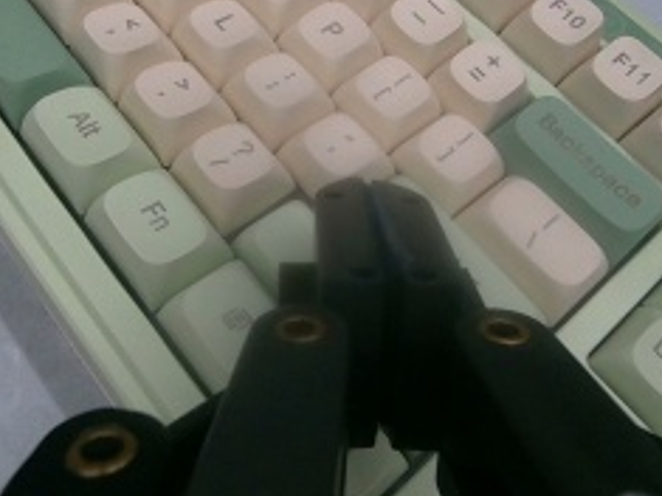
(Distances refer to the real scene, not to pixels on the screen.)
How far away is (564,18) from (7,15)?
0.395 feet

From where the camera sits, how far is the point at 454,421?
7.4 cm

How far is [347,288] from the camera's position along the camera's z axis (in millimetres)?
78

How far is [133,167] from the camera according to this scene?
4.36 inches

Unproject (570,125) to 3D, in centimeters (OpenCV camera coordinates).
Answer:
(5.0, -2.6, 12.7)

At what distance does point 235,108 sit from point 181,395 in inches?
2.26

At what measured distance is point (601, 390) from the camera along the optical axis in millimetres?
63

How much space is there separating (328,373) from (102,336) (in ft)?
0.18

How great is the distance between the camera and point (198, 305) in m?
0.10

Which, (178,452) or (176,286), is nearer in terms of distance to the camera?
(178,452)

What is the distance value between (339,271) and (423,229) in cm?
1.5

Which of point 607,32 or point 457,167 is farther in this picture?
point 607,32

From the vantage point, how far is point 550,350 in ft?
0.23

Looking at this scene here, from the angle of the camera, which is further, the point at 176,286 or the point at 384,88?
the point at 384,88

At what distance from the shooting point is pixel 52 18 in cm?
12.5

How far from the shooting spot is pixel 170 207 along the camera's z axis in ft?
0.35

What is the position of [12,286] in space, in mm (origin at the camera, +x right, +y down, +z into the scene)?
(-65, 8, 123)
